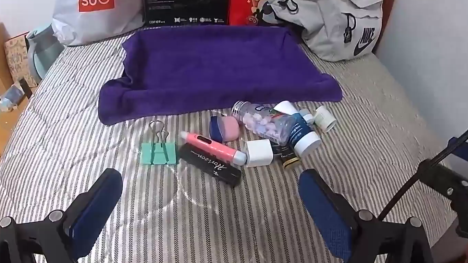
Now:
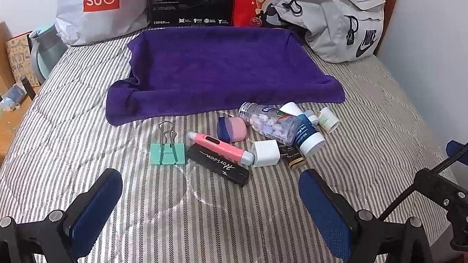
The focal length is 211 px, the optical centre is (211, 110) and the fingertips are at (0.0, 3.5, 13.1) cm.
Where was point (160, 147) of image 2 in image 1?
[151, 146]
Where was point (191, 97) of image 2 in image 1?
[184, 96]
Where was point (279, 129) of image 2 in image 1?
[273, 129]
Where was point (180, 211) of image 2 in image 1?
[170, 211]
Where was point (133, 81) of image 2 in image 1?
[125, 80]
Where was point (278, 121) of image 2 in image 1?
[271, 120]
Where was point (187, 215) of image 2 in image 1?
[177, 216]
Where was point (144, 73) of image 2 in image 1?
[138, 72]
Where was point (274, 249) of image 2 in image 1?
[266, 251]
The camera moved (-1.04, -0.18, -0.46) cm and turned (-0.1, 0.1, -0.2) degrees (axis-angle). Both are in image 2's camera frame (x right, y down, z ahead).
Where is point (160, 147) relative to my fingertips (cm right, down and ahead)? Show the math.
Same point in image 1: (151, 146)
Lens distortion: small
Corrected for the turn = (151, 146) rotated by (0.1, -0.1, 0.2) degrees = (150, 145)
Parallax in x = 150 − 160 = -10 px
Pixels from centre = 150 − 211 = -61 px
Depth = (focal length × move right − pixels from centre × move ahead) ÷ parallax = (211 × (-1.04) − (-61) × (-0.46)) ÷ (-10) = (-219.44 − 28.06) ÷ (-10) = -247.5 ÷ (-10) = 24.8 cm
Right of the camera ≈ -6.1 cm
Down from the camera ≈ 4.5 cm
From the fingertips = (right, down, depth) − fingertips = (-6.1, 4.5, 24.8) − (0.0, 3.5, 13.1) = (-6.1, 1.0, 11.7) cm
Would the fingertips close on that exact spot? no
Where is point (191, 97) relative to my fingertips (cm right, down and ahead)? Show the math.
Same point in image 1: (184, 96)
Lens distortion: small
Corrected for the turn = (184, 96) rotated by (0.1, -0.1, 0.2) degrees = (184, 96)
Parallax in x = 184 − 191 = -7 px, too small to triangulate
Depth by eye ≈ 28.8 cm
Right of the camera = (x − centre x) × depth ÷ focal length = (191 − 211) × 28.8 ÷ 211 = -2.7 cm
Down from the camera = (y − centre y) × depth ÷ focal length = (97 − 110) × 28.8 ÷ 211 = -1.8 cm
From the fingertips = (right, down, depth) − fingertips = (-2.7, -1.8, 28.8) − (0.0, 3.5, 13.1) = (-2.7, -5.3, 15.7) cm
Would the fingertips close on that exact spot? no
